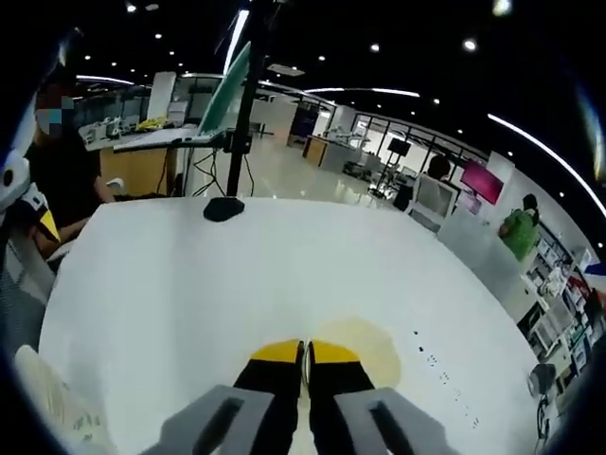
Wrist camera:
[INFO] camera distance difference the point at [334, 133] vs the point at [166, 299]: 4.451 m
[INFO] extra depth of the point at [446, 285] over the point at [151, 348]: 0.306 m
[INFO] the point at [265, 184] distance from viewpoint: 2.869 m
[INFO] the point at [352, 122] z distance from camera: 5.263 m
[INFO] sensor-to-point at [162, 381] distance: 0.131 m
